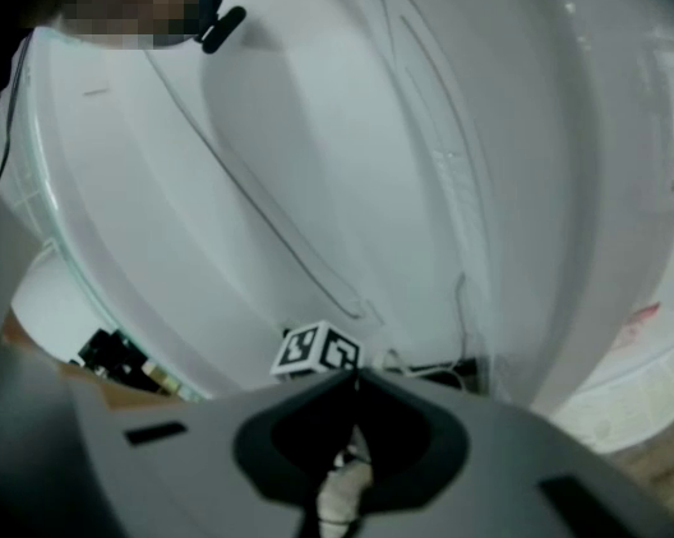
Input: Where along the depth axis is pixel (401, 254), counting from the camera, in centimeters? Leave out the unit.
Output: 35.0
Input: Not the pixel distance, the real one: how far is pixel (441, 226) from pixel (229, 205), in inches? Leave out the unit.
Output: 17.6
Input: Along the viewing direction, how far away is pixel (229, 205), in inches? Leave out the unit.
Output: 16.2
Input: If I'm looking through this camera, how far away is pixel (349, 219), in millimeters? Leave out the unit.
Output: 346
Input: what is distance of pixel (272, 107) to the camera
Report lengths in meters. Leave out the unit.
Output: 0.269
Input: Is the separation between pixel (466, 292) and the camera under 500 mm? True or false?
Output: true
